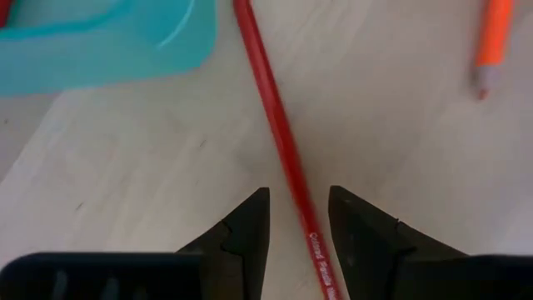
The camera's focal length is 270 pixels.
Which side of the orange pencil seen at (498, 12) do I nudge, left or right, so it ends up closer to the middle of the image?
Right
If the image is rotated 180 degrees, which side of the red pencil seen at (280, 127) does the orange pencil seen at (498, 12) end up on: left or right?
Left
